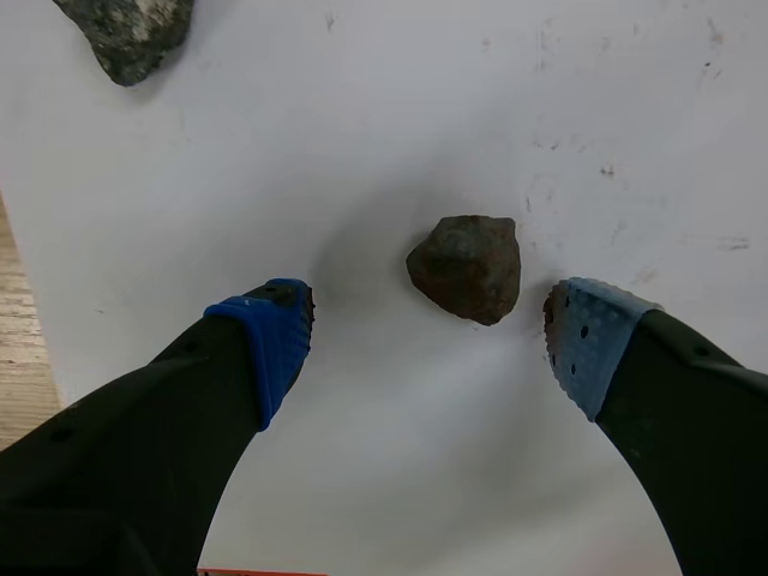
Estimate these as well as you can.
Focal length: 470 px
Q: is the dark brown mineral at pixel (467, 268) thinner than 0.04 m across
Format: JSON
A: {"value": true}
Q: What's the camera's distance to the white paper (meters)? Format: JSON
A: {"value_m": 0.100}
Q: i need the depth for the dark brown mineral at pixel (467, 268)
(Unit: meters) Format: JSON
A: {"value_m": 0.099}
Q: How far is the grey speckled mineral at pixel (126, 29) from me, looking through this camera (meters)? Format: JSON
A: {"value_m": 0.083}
